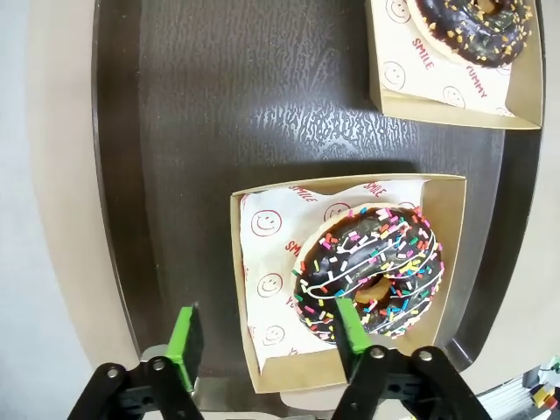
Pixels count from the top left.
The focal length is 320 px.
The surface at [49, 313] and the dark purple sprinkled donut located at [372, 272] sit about 25.7 centimeters from each other.
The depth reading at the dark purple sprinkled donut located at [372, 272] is 16.5 centimeters.
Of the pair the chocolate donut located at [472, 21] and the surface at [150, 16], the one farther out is the surface at [150, 16].
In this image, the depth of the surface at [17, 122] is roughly 16.2 centimeters.
